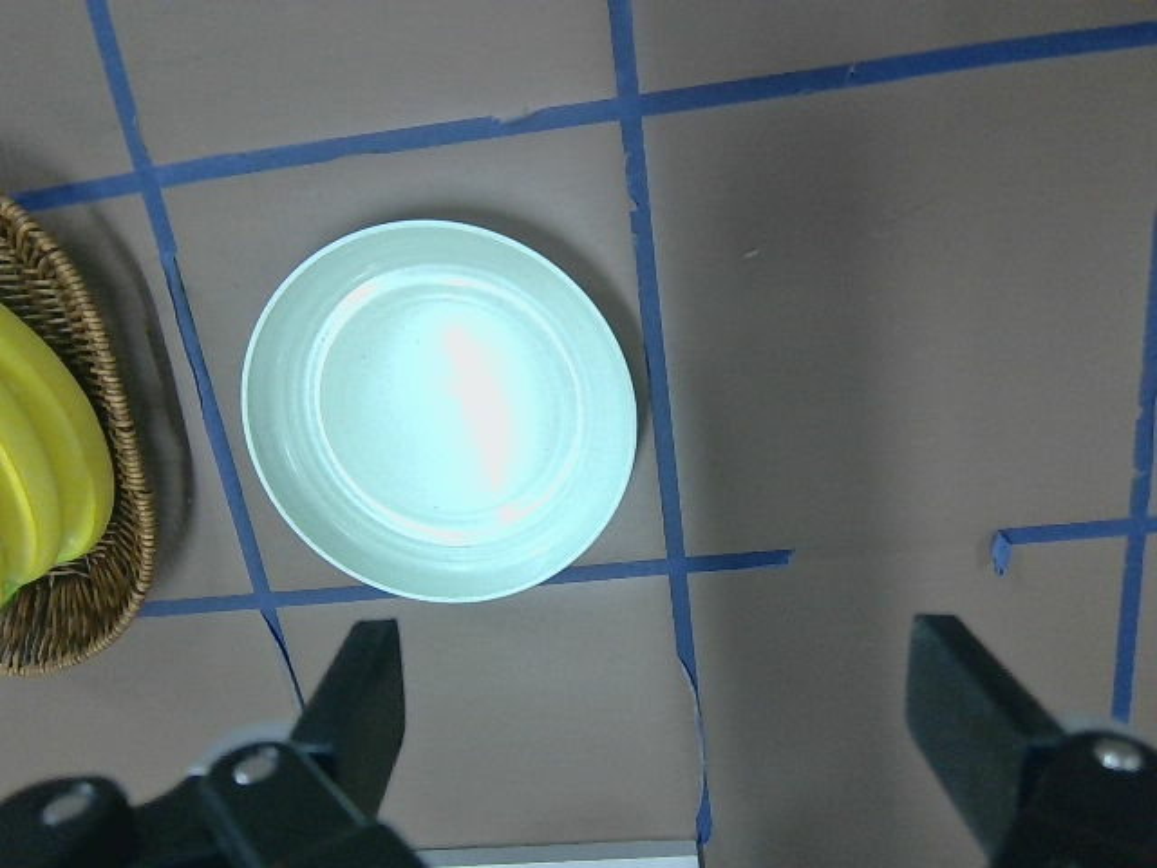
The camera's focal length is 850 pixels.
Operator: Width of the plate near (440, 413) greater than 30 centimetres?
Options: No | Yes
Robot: No
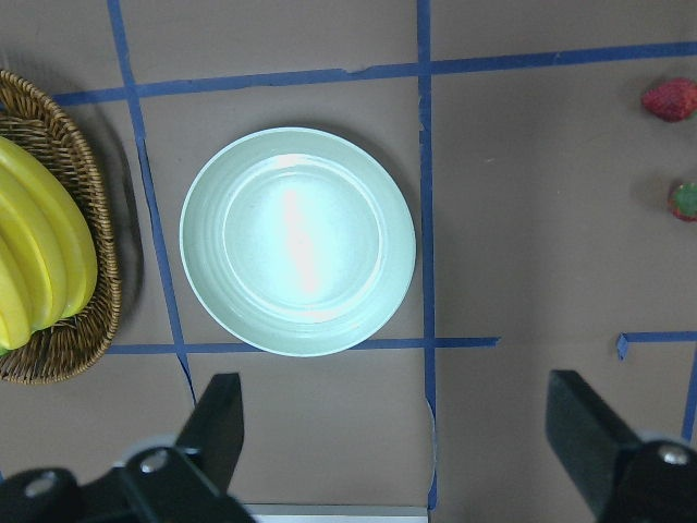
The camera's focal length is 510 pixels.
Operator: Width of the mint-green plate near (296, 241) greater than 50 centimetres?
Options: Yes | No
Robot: No
